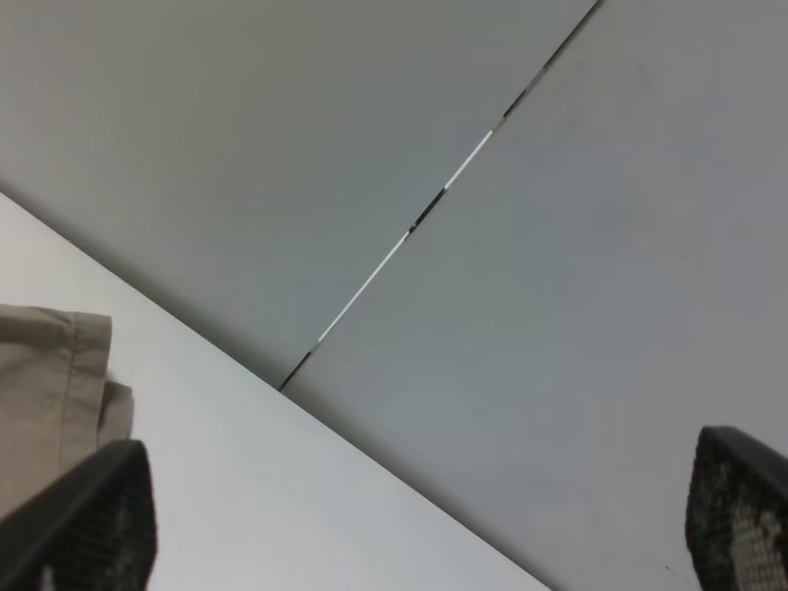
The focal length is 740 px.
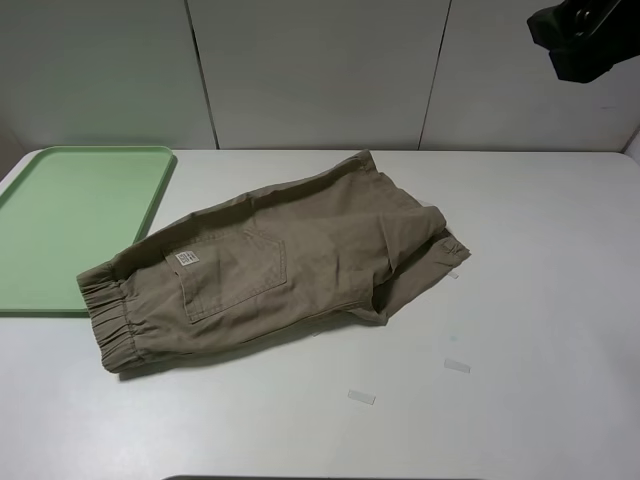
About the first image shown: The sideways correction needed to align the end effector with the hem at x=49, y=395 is 22.1 centimeters left.
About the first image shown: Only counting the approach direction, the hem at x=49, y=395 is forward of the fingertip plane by 32.0 centimeters.
